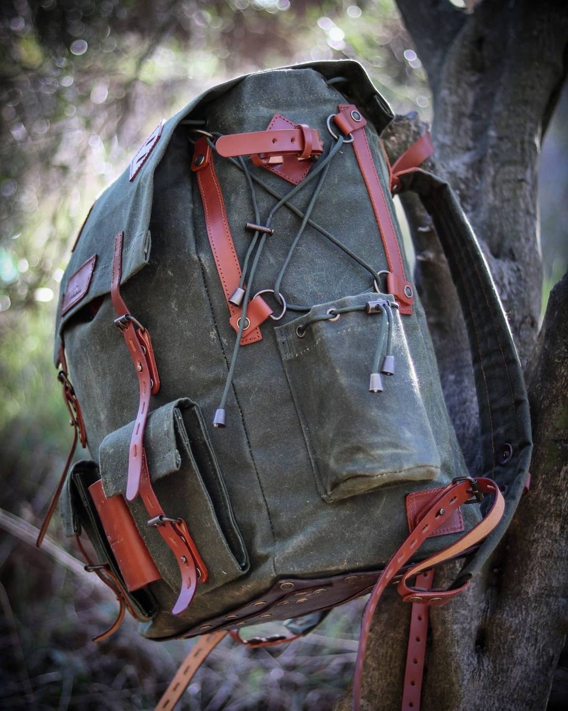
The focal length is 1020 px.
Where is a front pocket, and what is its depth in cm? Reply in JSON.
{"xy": [347, 403], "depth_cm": 75.8}
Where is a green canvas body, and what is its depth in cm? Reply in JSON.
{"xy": [283, 386], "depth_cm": 80.3}
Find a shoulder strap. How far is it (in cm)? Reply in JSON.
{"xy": [485, 353], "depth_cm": 94.8}
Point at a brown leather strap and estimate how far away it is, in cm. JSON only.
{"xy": [140, 368], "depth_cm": 83.7}
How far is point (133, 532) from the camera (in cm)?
85.0
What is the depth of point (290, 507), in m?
0.794
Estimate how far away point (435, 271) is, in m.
1.094
